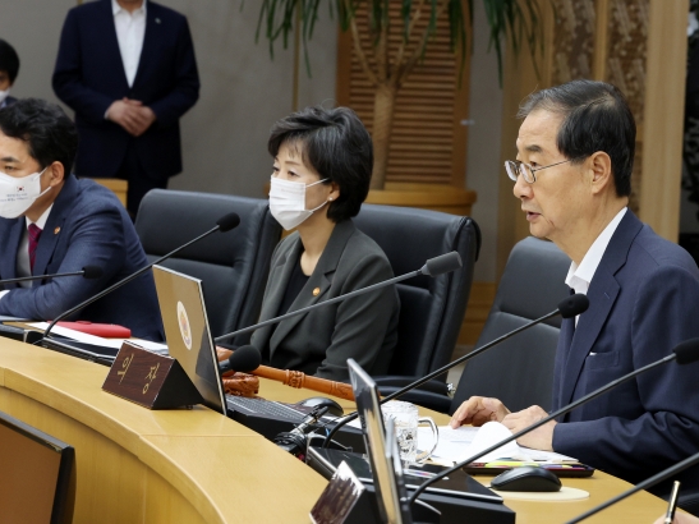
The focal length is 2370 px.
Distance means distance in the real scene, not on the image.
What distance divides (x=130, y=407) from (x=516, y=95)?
7866mm

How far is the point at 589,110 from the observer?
12.4 ft

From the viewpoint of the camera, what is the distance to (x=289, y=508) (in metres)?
2.43

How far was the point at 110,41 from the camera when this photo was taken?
404 inches

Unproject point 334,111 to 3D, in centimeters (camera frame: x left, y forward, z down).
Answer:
(4, 550, -35)

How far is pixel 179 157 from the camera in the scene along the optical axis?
1065 centimetres

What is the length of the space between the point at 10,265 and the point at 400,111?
5.15 meters

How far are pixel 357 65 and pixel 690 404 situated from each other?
814 centimetres

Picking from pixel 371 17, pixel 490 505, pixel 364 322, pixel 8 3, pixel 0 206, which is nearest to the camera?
pixel 490 505

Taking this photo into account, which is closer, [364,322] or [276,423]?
[276,423]

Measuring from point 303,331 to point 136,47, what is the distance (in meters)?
5.27

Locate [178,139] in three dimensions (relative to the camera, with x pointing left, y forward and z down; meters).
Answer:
(0.77, 10.58, -0.55)

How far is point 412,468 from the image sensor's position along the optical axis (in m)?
2.87

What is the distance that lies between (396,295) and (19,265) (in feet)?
4.66

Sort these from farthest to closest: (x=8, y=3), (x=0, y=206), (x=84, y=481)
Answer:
1. (x=8, y=3)
2. (x=0, y=206)
3. (x=84, y=481)

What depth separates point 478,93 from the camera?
1140cm

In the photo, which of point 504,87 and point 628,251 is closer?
point 628,251

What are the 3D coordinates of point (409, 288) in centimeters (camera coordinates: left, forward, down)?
(-14, 541, 6)

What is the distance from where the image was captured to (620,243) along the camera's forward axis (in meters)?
3.73

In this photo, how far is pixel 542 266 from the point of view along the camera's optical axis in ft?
15.8

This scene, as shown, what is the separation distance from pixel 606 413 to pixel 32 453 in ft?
4.27

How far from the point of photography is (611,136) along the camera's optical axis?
376 centimetres

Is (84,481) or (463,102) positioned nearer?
(84,481)
